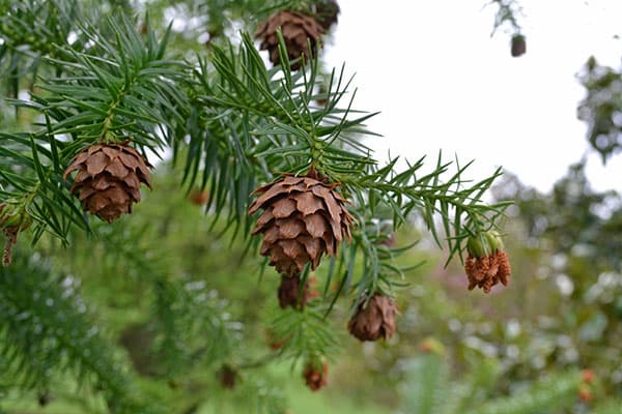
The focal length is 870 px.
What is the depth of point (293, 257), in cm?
29.0
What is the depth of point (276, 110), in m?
0.35
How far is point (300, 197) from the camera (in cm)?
29.2
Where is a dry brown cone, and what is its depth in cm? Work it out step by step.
Position in the image: (300, 222)
Opposite edges: (276, 268), (320, 180)
Size in the image = sqrt((320 - 276)^2 + (268 - 180)^2) = 98 px
Actual size ≈ 3.3 cm
Depth = focal length * actual size / size in the image = 870 * 3.3 / 98 = 29.3 cm
